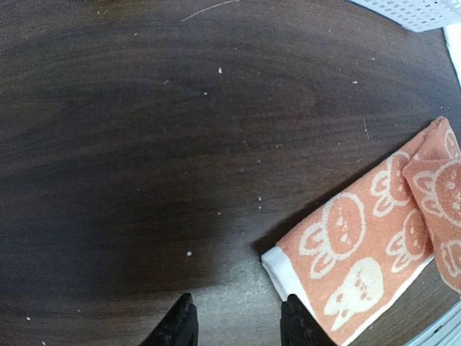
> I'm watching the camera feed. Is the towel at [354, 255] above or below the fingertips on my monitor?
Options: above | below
above
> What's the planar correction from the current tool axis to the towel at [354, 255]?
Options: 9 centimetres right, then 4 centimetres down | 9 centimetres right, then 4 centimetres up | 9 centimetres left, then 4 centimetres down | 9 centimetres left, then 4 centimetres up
9 centimetres right, then 4 centimetres down
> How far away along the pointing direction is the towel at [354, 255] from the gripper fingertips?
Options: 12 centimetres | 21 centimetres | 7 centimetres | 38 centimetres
7 centimetres
